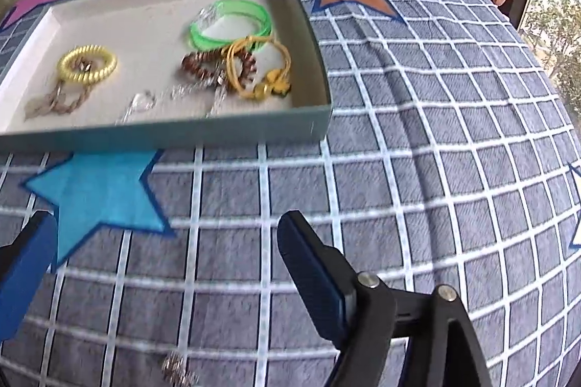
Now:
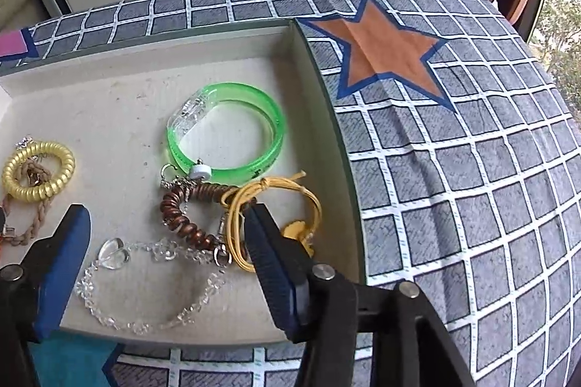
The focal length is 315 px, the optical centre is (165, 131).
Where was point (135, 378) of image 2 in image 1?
[166, 182]
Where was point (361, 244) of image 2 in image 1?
[322, 64]
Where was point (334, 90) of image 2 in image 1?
[310, 8]
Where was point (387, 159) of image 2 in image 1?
[348, 44]
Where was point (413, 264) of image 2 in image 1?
[373, 105]
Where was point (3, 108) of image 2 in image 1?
[54, 31]
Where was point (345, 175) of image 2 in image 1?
[309, 35]
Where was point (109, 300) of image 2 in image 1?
hidden
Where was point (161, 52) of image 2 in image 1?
out of view
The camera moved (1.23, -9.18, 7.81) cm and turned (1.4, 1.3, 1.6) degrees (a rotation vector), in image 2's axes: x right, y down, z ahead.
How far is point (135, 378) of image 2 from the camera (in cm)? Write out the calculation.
In image 1: (166, 182)
Lens distortion: too large to triangulate
Depth by eye ≈ 12.9 cm
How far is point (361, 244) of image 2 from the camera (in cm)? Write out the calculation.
In image 1: (322, 64)
Lens distortion: too large to triangulate
Depth by eye ≈ 11.2 cm
